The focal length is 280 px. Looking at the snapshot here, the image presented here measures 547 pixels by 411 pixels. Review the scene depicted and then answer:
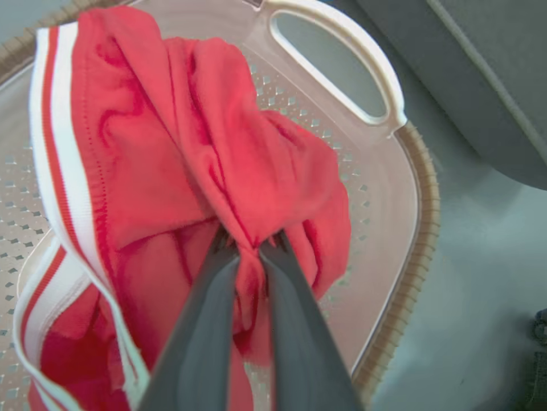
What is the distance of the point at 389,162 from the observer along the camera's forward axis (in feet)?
0.679

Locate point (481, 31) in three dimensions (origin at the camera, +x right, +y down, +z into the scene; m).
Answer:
(0.189, -0.158, 0.259)

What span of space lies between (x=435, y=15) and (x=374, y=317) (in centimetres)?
28.8

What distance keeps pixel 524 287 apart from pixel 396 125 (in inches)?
15.92

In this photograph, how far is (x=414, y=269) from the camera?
0.589 feet

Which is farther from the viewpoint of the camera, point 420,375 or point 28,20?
point 420,375

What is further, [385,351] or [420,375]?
[420,375]

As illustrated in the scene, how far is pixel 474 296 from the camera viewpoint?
0.394m

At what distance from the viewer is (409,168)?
19.6cm

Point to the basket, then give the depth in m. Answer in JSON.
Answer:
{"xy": [424, 188], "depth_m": 0.191}

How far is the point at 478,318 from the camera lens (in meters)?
0.391

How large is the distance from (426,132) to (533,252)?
9.69 inches

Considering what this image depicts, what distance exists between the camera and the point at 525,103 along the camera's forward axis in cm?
27.3

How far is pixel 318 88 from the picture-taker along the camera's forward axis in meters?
0.206

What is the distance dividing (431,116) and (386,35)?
13.6 centimetres

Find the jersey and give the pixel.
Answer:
[145,160]

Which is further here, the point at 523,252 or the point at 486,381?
the point at 523,252

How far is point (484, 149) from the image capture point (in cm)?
34.9

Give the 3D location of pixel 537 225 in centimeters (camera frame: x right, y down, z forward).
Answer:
(40.0, 3.1, 45.1)
